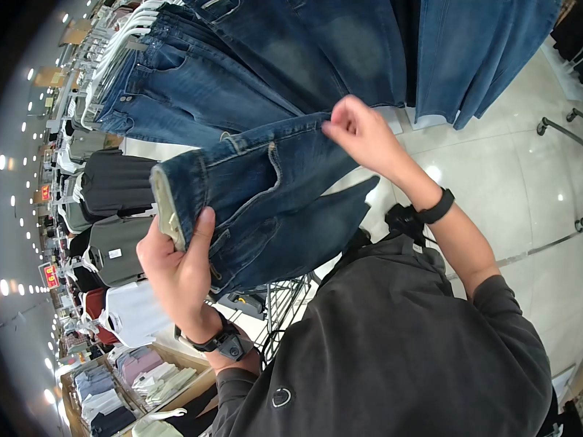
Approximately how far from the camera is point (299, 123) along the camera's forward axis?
0.801 ft

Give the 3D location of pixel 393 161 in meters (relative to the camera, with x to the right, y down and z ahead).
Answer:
(0.127, -0.074, 0.255)

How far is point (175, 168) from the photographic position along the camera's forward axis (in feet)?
0.449

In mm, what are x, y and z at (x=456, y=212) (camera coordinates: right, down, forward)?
(228, -11, 250)

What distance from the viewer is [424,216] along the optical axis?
27.4 cm

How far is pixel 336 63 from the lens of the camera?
0.564 meters

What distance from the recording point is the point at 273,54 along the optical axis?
1.689 ft

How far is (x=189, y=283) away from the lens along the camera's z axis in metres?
0.175

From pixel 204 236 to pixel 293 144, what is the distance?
14.1 cm

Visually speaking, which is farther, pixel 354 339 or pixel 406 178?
pixel 406 178

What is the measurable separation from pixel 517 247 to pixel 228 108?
193.4 cm

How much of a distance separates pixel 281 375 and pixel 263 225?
20.9 centimetres

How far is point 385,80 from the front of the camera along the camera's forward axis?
2.031 feet

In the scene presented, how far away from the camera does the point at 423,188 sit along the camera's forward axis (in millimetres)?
253

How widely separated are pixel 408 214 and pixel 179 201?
292mm

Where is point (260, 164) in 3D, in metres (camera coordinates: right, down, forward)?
(-0.033, -0.058, 0.234)

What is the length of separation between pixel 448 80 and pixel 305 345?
36.30 inches

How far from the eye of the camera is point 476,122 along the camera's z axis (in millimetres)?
1028

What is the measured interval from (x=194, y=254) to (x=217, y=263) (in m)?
0.056
